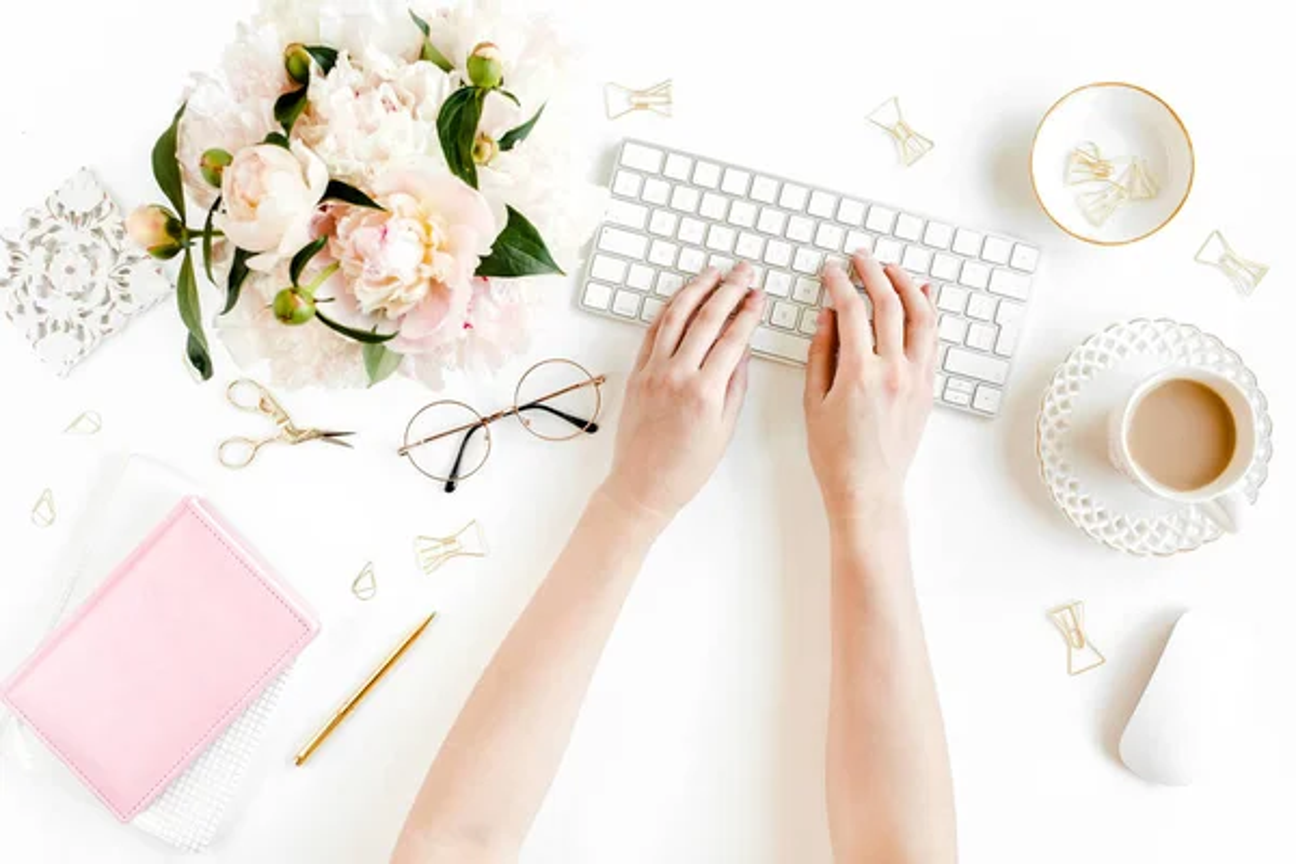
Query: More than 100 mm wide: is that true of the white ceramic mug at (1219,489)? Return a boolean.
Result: false
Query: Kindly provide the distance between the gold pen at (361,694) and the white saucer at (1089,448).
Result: approximately 502 mm
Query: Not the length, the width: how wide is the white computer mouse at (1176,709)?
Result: approximately 49 mm
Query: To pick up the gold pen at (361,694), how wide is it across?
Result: approximately 7 mm
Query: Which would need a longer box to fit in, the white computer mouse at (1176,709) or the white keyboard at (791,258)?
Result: the white keyboard
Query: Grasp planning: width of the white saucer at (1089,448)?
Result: approximately 149 mm
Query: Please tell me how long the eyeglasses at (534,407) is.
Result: approximately 143 mm
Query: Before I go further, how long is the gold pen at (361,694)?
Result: approximately 135 mm
